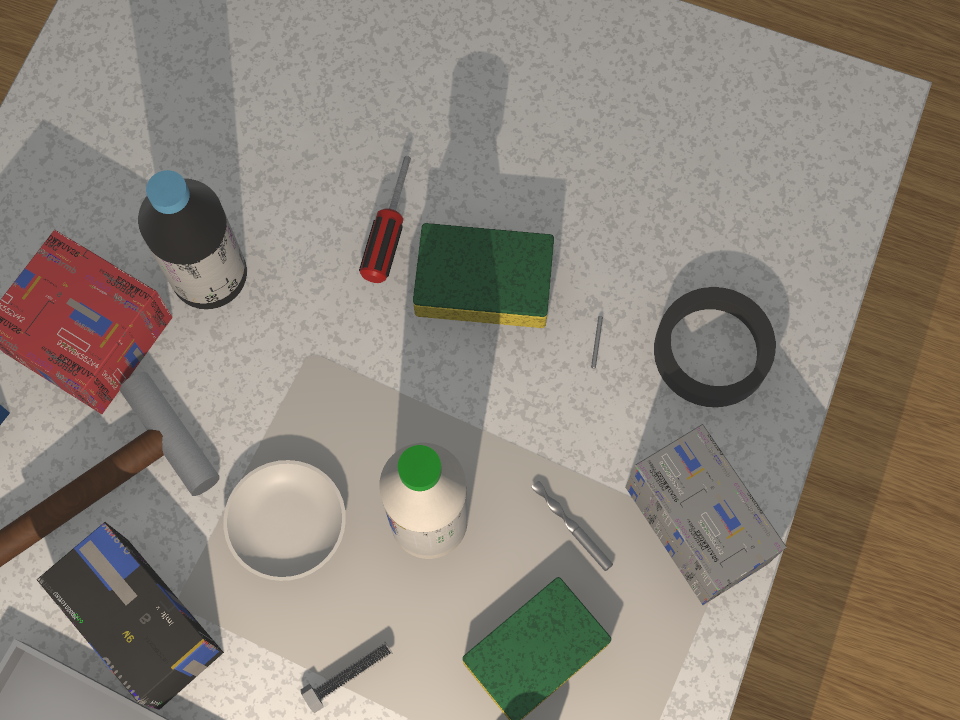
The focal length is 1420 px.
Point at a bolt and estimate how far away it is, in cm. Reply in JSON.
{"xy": [342, 678], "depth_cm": 111.0}
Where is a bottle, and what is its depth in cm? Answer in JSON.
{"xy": [192, 240], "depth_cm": 109.7}
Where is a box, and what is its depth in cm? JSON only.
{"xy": [79, 321], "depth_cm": 114.6}
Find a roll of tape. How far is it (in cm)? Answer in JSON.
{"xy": [730, 306], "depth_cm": 120.2}
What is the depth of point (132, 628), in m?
1.061
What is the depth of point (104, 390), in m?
1.167
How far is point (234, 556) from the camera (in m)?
1.135
